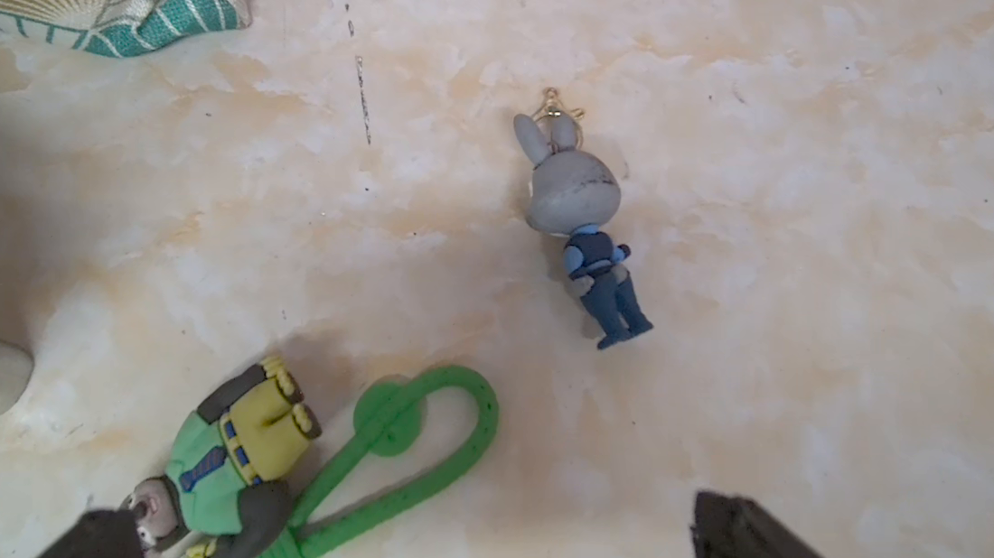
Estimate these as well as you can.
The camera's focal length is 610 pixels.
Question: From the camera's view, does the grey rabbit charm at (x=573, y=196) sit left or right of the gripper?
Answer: Right

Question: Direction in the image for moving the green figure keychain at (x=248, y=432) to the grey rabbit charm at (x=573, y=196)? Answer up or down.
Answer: Up

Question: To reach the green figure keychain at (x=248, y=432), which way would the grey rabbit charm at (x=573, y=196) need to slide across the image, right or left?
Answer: Left

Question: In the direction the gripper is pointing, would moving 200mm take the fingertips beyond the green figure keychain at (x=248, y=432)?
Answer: Yes

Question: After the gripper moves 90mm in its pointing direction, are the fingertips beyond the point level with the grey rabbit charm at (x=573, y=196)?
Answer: No

